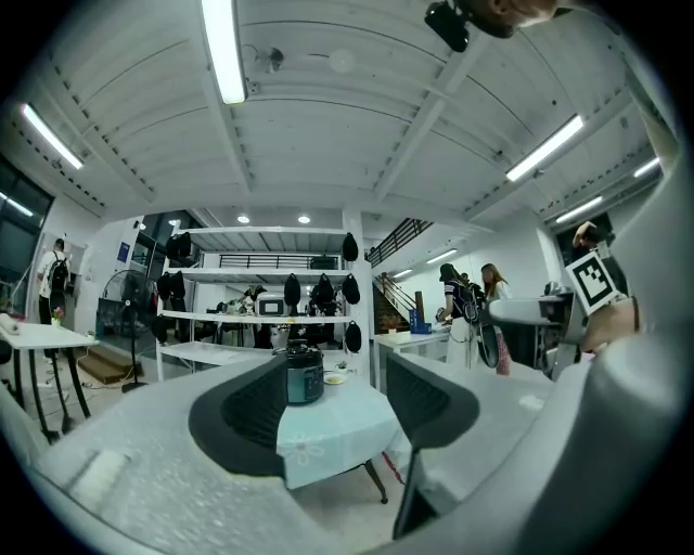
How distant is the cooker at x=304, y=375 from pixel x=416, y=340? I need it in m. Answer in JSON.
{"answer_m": 1.34}
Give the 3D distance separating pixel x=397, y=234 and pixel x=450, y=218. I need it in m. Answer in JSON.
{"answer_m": 2.75}
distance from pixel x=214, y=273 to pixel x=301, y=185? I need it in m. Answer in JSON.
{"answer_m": 1.75}
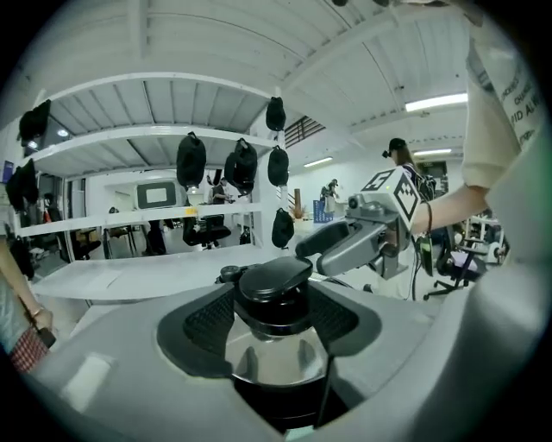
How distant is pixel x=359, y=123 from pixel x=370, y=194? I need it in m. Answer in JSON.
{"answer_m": 3.69}
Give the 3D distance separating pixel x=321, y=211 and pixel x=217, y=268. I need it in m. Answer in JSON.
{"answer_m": 1.35}
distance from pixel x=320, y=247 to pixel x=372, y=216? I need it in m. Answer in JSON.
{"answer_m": 0.09}
